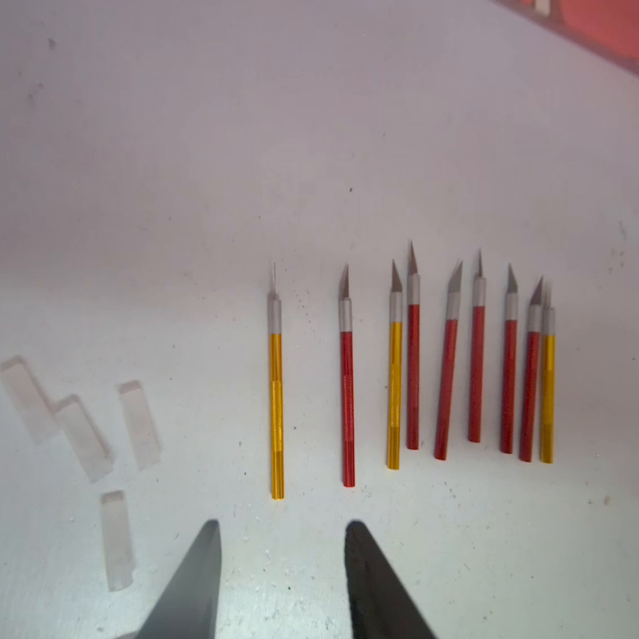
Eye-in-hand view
Counting only the direction the gripper points, the yellow knife @ (277, 408) is ahead of the jaw tips by 13 centimetres.
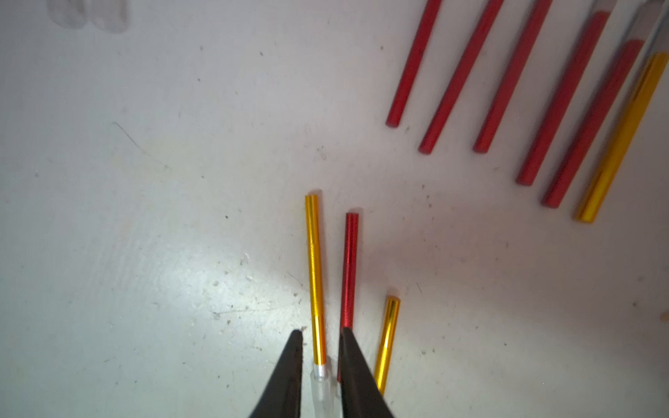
Counting only the direction the gripper points, the yellow carving knife @ (314, 270) is ahead of the jaw tips by 5 centimetres.
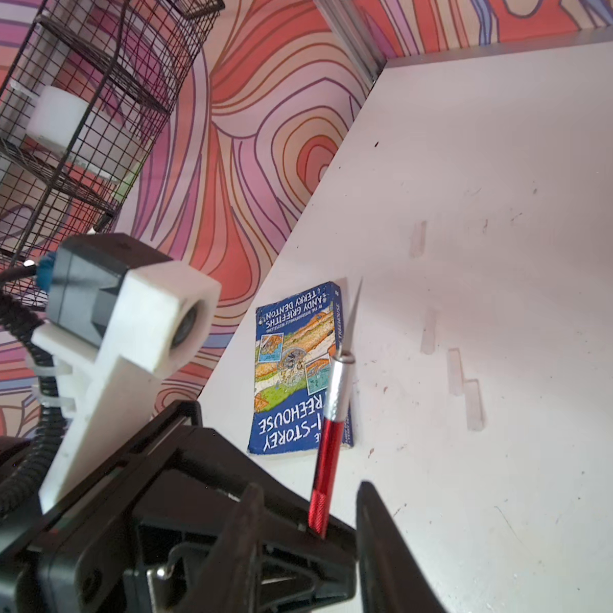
Counting only the direction the gripper points, the blue book @ (299, 372) is ahead of the jaw tips by 30 centimetres.
